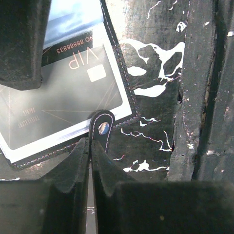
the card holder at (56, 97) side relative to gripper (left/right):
left
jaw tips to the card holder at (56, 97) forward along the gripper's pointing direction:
1.8 cm
